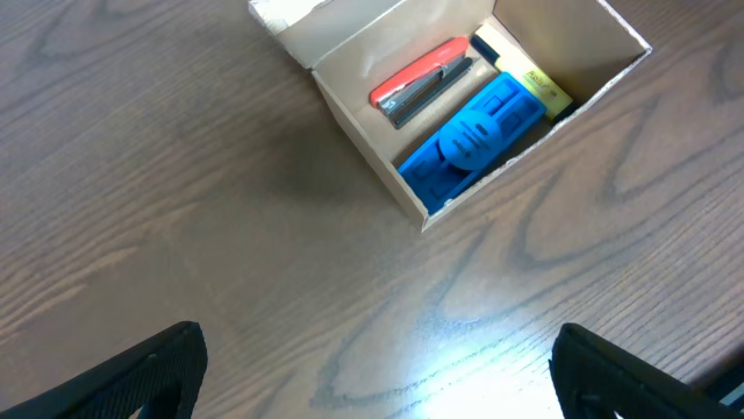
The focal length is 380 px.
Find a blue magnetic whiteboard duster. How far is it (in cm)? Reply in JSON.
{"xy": [448, 163], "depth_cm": 32.2}
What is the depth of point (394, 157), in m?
0.351
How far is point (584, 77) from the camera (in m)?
0.312
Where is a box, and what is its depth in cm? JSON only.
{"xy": [352, 40], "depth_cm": 26.6}
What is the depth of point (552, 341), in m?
0.316
